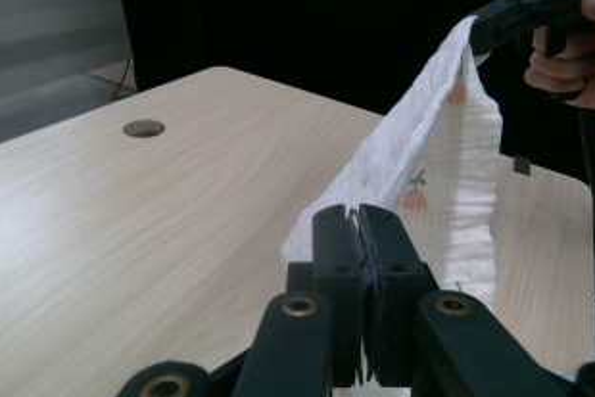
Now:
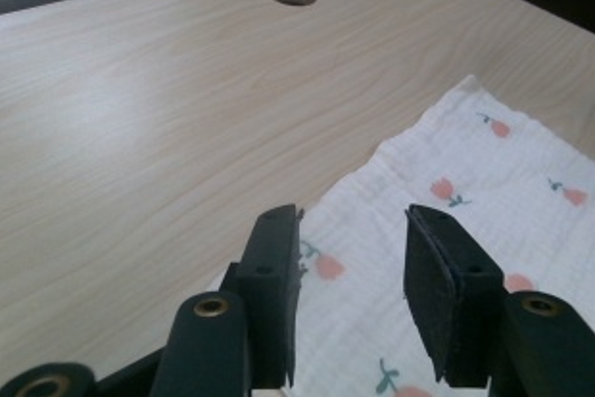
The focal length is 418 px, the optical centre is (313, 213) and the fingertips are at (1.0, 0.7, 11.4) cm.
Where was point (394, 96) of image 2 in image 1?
[224, 195]
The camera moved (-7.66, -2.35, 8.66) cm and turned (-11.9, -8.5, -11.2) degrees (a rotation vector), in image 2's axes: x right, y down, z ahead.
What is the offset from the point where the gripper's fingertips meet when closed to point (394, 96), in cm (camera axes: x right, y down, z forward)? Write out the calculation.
Match in image 1: (224, 195)
Lens distortion: small
With the camera's turn undone = (224, 195) rotated by (11.9, 8.5, 11.2) degrees = (299, 96)
Disparity in x = 299 - 394 = -95 px
Pixels from centre = 299 - 313 = -14 px
Depth = (focal length · move right - pixels from centre · move ahead) / disparity = (418 · (-7.66) - (-14) · 8.66) / (-95) = (-3201.88 - (-121.24)) / (-95) = -3080.64 / (-95) = 32.4 cm
Right of the camera = (x - centre x) · depth / focal length = (394 - 313) · 32.4 / 418 = 6.3 cm
Down from the camera = (y - centre y) · depth / focal length = (96 - 213) · 32.4 / 418 = -9.1 cm
From the fingertips = (right, down, depth) - fingertips = (6.3, -9.1, 32.4) - (1.0, 0.7, 11.4) = (5.3, -9.8, 21.0) cm
Is that point where the fingertips would close? no
